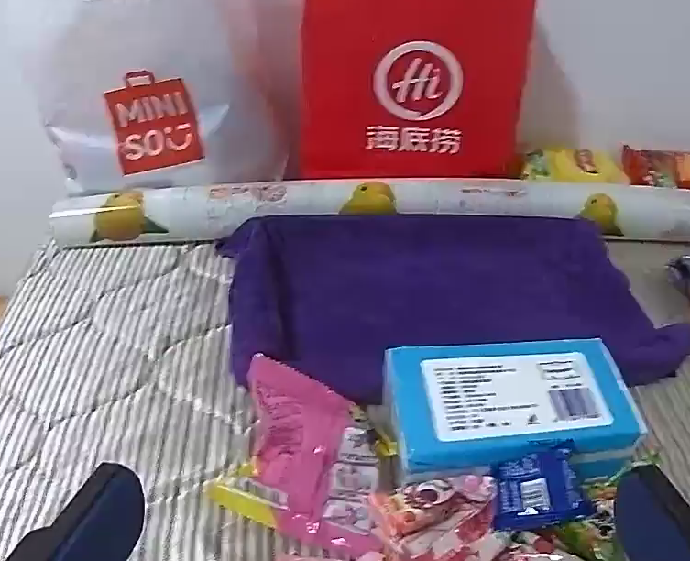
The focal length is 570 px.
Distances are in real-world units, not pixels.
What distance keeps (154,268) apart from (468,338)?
30.4cm

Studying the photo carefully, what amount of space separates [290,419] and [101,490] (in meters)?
0.229

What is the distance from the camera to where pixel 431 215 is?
0.549 metres

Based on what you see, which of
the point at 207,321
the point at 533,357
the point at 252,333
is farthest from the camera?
the point at 207,321

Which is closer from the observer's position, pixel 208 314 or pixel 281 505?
pixel 281 505

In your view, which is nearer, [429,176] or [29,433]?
[29,433]

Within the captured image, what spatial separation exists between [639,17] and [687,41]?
0.293 ft

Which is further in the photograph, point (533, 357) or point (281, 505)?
point (533, 357)

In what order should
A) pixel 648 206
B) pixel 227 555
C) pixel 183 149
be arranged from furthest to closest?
pixel 648 206
pixel 183 149
pixel 227 555

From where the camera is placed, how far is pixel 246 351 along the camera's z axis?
380 mm

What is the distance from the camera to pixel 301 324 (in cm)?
46.0

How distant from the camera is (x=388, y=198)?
539mm

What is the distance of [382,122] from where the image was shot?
1.822 feet

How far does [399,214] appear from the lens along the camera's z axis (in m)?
0.546

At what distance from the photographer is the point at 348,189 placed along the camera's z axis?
538 millimetres

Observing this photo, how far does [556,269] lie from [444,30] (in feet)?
0.847

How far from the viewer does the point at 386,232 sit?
0.542 meters

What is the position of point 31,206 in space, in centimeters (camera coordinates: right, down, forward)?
(-43.9, -10.7, 69.7)

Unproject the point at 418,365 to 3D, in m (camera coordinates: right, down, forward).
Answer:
(0.046, 0.054, 0.352)

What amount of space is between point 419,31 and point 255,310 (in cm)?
30.1

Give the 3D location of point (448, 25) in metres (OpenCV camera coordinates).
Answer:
(0.095, -0.244, 0.491)

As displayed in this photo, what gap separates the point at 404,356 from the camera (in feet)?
1.178

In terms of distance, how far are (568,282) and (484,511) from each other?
0.300 meters
